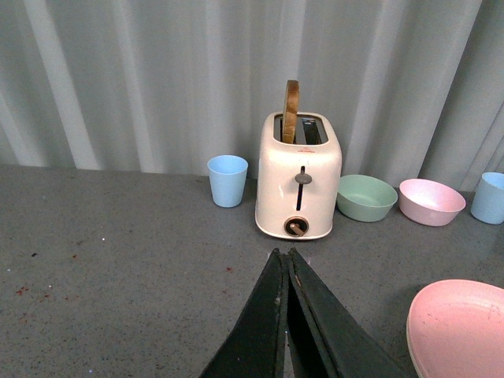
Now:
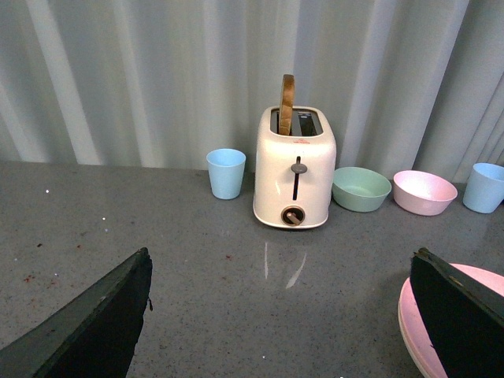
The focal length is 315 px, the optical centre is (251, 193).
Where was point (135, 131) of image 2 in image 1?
[135, 135]
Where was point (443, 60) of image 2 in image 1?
[453, 66]
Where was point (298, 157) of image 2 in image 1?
[303, 166]
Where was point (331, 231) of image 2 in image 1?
[336, 242]
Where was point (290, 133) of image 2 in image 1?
[294, 141]
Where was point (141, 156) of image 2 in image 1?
[140, 161]
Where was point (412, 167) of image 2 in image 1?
[418, 175]
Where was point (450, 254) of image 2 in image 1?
[459, 268]
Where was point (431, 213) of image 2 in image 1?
[439, 223]
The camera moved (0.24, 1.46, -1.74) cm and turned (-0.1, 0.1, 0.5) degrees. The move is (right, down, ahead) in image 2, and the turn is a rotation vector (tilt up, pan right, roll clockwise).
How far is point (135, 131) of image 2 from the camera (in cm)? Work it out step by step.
Same point in image 1: (135, 135)
Lens distortion: small
Corrected for the turn = (135, 135) rotated by (0.1, -0.1, -0.5) degrees = (134, 135)
Shift in y = 135 − 131 = 4 px, too small to triangulate
Depth by eye ≈ 71.5 cm
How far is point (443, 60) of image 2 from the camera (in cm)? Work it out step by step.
Same point in image 1: (453, 66)
Lens distortion: small
Corrected for the turn = (453, 66) rotated by (0.1, -0.1, -0.5) degrees = (451, 64)
Shift in x = 451 − 443 = 8 px, too small to triangulate
Depth by eye ≈ 57.9 cm
